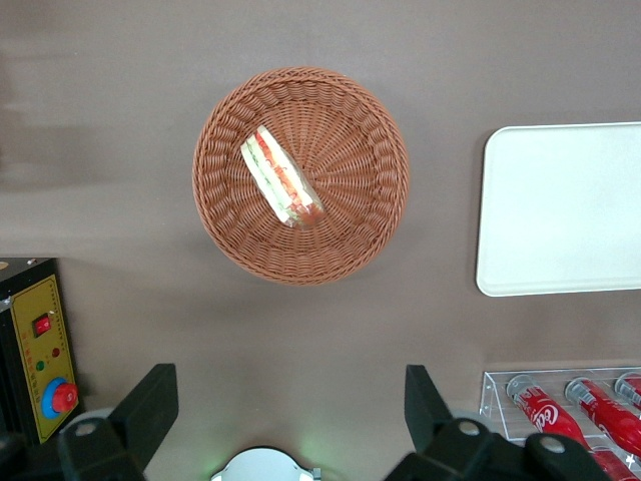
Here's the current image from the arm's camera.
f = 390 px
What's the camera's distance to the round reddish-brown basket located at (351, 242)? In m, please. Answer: ~0.580 m
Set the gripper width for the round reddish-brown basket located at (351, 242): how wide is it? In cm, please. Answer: ~29.0 cm
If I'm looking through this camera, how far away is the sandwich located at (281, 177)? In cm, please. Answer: ~47.8 cm
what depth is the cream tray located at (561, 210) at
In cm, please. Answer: ~60.3 cm
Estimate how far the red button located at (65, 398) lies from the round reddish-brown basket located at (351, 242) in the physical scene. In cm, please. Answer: ~50.1 cm
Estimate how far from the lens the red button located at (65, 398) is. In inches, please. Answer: ~23.4 in
